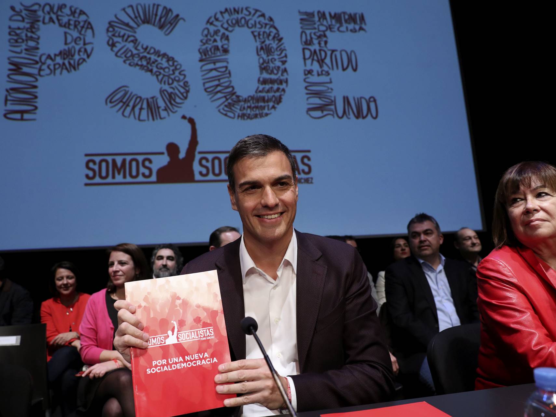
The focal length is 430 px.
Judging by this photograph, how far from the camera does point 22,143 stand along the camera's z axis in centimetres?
416

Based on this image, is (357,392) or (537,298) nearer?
(357,392)

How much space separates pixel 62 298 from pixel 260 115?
2.83 m

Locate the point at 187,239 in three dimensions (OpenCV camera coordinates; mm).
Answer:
(-921, 320, 4336)

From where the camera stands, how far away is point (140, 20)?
444cm

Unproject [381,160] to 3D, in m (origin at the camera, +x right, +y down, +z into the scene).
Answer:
(1.12, -0.52, 4.66)

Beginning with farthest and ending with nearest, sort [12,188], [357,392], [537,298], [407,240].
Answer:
[407,240] → [12,188] → [537,298] → [357,392]

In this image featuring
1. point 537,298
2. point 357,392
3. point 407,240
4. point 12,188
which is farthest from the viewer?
point 407,240

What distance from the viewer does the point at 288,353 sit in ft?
5.19

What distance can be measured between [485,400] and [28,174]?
4.32 meters

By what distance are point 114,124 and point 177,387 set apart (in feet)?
12.4

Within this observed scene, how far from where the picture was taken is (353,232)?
4.52m

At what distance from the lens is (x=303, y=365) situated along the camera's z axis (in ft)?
4.93

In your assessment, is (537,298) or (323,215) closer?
(537,298)

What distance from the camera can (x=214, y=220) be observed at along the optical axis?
14.4 feet

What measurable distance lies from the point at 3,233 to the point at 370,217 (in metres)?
3.67

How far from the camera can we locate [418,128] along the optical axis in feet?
15.6

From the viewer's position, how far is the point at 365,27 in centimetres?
478

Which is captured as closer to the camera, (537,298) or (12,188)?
(537,298)

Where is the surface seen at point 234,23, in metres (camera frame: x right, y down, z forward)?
(-0.46, -1.98, 4.58)

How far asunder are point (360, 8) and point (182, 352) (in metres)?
4.66

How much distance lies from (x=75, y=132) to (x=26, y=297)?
1.76m

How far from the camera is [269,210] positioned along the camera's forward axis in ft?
5.15
